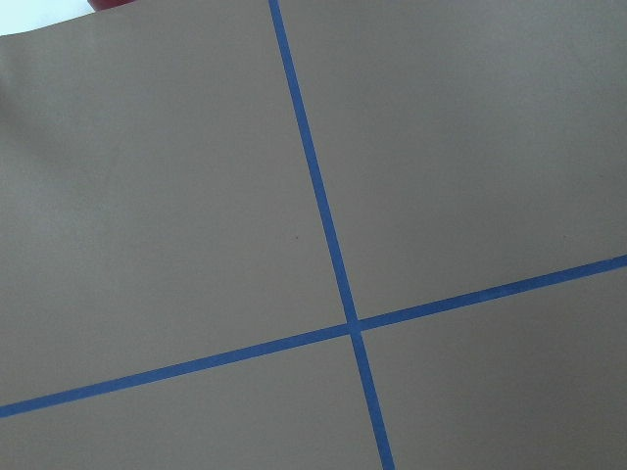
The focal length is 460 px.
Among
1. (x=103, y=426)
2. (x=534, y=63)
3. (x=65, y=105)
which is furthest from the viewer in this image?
(x=65, y=105)

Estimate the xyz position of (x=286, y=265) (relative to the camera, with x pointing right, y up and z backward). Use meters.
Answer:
(-0.026, -0.027, -0.431)

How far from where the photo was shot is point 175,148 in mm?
465

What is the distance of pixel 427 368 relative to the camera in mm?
403

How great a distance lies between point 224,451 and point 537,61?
0.477 metres

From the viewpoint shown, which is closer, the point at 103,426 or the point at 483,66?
the point at 103,426

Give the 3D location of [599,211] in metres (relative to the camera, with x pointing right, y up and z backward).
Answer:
(0.262, 0.024, -0.418)

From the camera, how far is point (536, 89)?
17.63 inches

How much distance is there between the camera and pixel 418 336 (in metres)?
0.409

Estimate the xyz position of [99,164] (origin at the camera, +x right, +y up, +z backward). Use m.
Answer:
(-0.220, 0.076, -0.468)

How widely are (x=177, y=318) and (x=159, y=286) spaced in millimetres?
37

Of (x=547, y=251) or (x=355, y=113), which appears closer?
(x=547, y=251)

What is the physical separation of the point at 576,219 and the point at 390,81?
0.221 metres

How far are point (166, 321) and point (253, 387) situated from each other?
103 millimetres

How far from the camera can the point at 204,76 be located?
479 mm

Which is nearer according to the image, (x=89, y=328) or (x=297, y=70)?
(x=89, y=328)

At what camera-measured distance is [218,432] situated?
40.5cm

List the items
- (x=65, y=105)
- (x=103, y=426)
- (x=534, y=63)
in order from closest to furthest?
(x=103, y=426) → (x=534, y=63) → (x=65, y=105)

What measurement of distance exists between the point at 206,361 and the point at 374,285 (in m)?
0.170

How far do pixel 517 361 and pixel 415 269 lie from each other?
0.118m

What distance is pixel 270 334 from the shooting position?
419mm

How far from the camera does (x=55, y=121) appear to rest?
48.2 centimetres

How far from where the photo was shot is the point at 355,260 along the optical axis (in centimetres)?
42.7
